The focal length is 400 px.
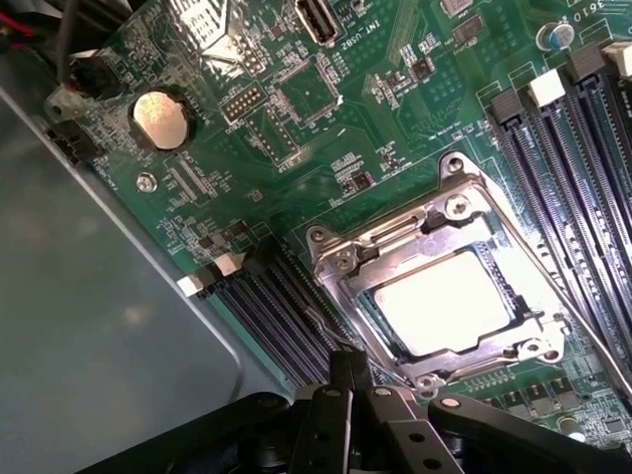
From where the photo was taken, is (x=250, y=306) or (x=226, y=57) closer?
(x=226, y=57)

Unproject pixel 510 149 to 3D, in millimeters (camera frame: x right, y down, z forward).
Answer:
(62, -28, 125)

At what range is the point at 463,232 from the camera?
0.136 m

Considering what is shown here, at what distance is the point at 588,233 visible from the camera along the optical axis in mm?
135

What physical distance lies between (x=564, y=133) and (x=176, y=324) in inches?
6.18

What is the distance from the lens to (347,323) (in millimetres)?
172

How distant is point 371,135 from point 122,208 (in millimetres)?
105

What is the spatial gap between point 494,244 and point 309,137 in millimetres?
76

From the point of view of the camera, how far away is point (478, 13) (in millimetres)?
113

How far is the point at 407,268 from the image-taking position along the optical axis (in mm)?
148

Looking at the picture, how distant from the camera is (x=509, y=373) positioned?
171 mm

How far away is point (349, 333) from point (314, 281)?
1.30 inches

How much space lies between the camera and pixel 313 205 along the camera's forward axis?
5.90 inches

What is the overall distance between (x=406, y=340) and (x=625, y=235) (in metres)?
0.086

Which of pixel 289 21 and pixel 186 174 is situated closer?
pixel 289 21

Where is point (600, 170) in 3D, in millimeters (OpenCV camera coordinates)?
(89, -21, 122)

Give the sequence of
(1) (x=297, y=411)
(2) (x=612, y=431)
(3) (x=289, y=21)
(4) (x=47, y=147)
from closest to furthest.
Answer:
1. (1) (x=297, y=411)
2. (3) (x=289, y=21)
3. (4) (x=47, y=147)
4. (2) (x=612, y=431)

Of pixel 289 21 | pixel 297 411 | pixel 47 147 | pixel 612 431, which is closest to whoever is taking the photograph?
pixel 297 411

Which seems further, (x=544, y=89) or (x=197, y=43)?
(x=197, y=43)

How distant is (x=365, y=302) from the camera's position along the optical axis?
0.533ft

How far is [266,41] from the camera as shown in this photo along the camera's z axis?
12.6 cm

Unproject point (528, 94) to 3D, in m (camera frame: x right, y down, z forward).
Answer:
(0.061, -0.041, 0.113)
